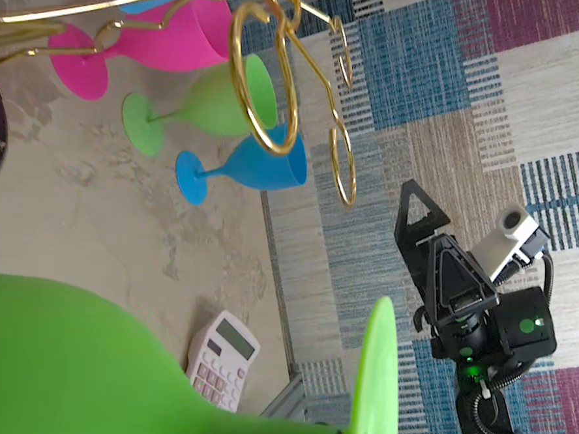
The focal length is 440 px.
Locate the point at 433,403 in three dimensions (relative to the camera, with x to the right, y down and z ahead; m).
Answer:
(0.288, 0.344, 0.834)

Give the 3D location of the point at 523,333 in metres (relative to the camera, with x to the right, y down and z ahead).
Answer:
(0.268, 0.125, 0.466)

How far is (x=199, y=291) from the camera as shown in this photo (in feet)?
2.121

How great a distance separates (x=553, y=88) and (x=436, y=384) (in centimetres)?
57.2

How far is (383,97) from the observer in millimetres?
864

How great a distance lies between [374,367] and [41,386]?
0.088 m

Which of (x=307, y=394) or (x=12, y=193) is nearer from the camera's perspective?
(x=12, y=193)

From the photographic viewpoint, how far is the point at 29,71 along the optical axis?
454 mm

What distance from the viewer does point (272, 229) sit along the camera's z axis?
3.145ft

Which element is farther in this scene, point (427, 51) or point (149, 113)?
point (427, 51)

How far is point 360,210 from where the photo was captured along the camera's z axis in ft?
2.900

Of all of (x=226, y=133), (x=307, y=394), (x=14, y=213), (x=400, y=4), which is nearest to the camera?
(x=14, y=213)

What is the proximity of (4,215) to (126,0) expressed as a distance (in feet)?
0.827

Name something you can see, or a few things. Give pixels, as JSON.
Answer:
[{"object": "standing blue glass", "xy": [255, 163]}]

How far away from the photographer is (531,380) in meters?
0.764

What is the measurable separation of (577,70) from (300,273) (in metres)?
0.648

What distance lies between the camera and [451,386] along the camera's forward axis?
2.694 ft

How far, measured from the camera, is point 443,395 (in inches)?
32.58
